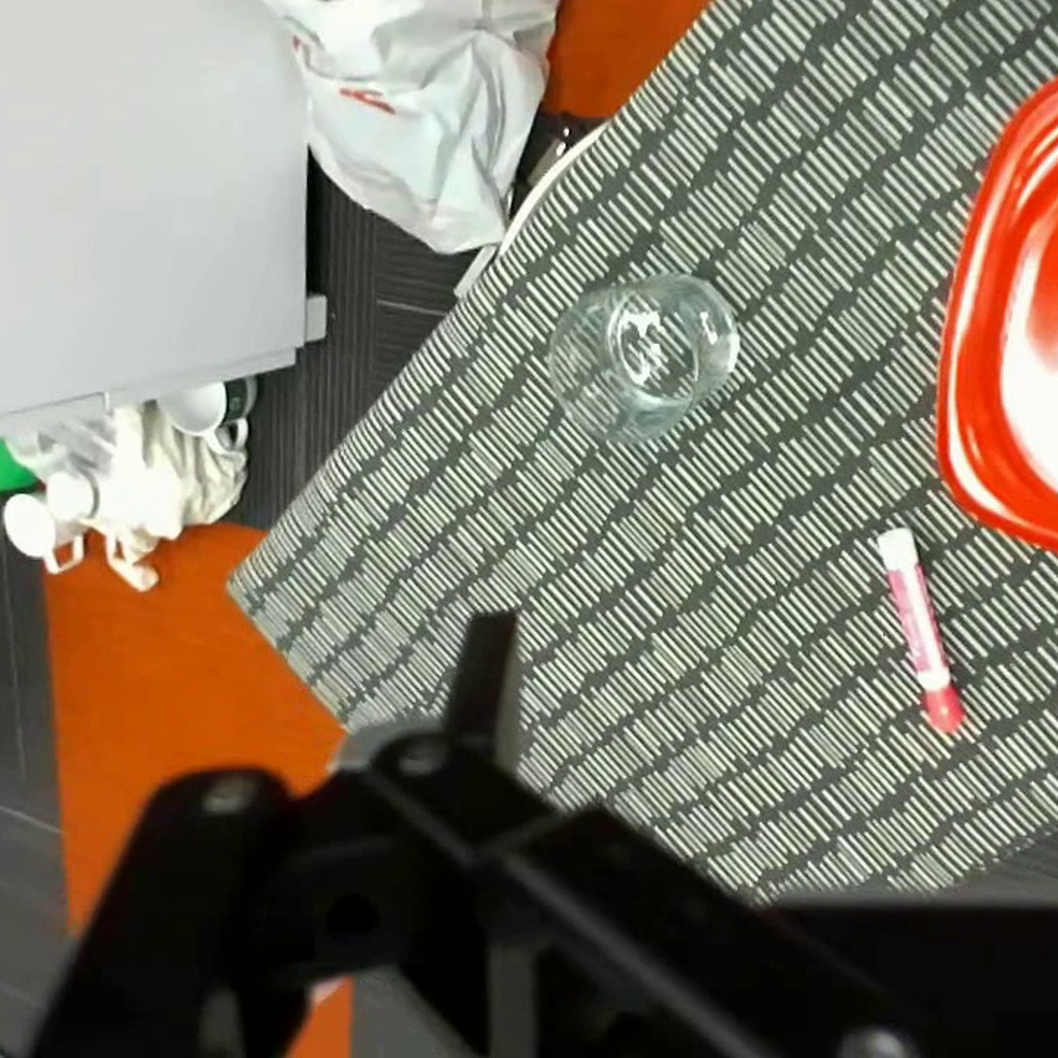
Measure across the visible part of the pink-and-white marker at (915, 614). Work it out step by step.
True span ≈ 12.5 cm
Opposite edges: (891, 530), (951, 732)
Span in pixels = sqrt((951 - 891)^2 + (732 - 530)^2) = 211 px
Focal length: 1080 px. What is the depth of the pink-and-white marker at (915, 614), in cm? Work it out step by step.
Depth = focal length * true span / span in pixels = 1080 * 12.5 / 211 = 64.0 cm
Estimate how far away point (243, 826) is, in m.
0.102
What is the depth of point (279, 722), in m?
1.586
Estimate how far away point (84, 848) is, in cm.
184.4
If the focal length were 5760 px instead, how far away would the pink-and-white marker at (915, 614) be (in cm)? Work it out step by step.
Depth = focal length * true span / span in pixels = 5760 * 12.5 / 211 = 341.2 cm
